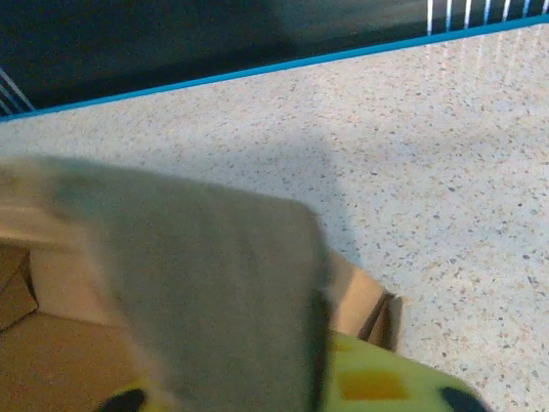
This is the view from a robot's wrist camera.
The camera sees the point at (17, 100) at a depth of 0.525m.
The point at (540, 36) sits 0.356m from the camera.
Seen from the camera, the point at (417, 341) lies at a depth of 0.230m.
